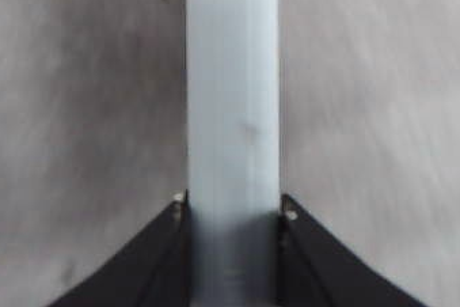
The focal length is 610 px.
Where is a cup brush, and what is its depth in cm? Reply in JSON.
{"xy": [230, 37], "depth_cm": 11.4}
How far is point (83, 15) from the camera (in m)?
0.271
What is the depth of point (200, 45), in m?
0.115
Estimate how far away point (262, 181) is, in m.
0.116
